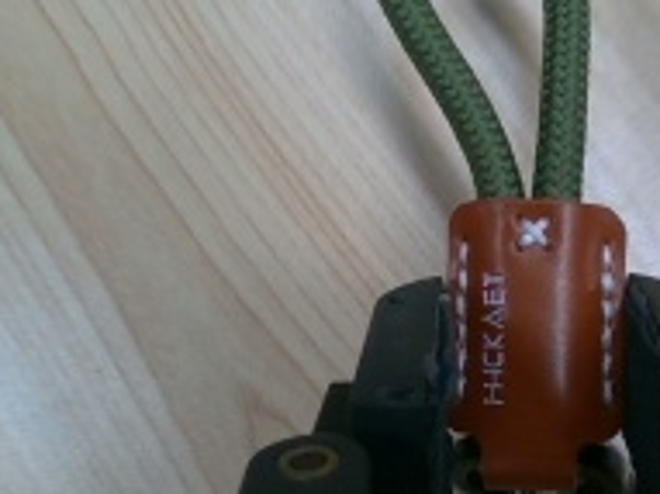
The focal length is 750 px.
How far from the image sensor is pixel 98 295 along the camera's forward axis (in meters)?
0.148

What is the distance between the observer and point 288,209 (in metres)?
0.144

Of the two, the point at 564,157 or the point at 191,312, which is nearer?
the point at 564,157

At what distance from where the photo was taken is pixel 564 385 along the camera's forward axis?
3.42 inches

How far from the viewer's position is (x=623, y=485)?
89 mm

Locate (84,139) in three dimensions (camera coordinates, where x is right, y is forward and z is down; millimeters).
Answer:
(-45, 155, -20)

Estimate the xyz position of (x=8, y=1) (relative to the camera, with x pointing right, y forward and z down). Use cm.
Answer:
(-6.1, 16.4, -4.7)

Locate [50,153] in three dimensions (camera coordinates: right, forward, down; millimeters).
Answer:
(-51, 156, -17)

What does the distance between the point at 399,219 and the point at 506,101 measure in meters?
0.030

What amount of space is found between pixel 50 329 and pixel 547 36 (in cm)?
10.4

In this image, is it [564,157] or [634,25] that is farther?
[634,25]

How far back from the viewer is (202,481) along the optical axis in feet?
0.450

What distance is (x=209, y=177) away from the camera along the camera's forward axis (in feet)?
0.486

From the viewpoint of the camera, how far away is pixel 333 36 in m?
0.149

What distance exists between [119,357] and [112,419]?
0.011m

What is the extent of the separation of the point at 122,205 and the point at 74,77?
0.028 metres

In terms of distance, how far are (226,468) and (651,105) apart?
102 millimetres

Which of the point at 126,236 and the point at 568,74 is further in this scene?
the point at 126,236

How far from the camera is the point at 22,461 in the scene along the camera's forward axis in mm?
145

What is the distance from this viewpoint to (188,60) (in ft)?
0.504
